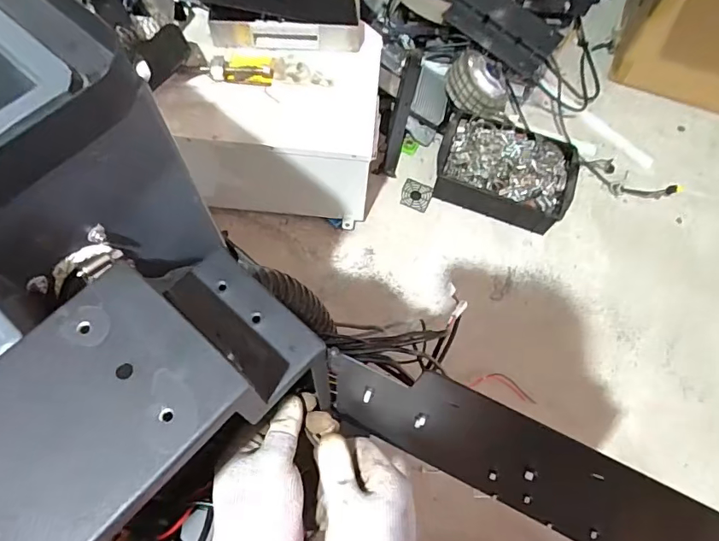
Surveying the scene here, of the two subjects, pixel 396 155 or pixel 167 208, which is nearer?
pixel 167 208

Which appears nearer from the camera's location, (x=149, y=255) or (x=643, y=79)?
(x=149, y=255)

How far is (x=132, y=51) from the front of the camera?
29.90 inches

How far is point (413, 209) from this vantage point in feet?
3.00

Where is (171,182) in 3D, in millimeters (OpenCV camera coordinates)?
(-122, -57, 313)

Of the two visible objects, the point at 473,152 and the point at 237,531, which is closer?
the point at 237,531

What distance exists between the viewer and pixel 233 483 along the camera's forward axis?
0.33 metres

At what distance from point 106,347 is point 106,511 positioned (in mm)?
60

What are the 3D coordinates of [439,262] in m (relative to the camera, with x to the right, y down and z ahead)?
(0.146, -0.013, 0.869)

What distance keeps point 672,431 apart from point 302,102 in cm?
78.6

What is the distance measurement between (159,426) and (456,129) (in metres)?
0.84

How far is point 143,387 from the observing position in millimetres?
178

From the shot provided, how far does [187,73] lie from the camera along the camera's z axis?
759 millimetres

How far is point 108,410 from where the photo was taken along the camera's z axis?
0.17m

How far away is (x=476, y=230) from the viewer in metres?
0.90

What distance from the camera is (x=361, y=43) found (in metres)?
0.80

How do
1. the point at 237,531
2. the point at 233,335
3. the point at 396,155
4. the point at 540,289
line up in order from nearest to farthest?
1. the point at 233,335
2. the point at 237,531
3. the point at 540,289
4. the point at 396,155

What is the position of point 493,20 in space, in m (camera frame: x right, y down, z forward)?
(0.256, -0.475, 0.937)

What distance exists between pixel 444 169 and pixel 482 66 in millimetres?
215

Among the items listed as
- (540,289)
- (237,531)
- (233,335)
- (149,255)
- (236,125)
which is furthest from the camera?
(540,289)

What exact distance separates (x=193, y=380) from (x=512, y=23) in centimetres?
97.6

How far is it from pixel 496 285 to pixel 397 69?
1.572 ft

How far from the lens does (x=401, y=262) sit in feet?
2.86
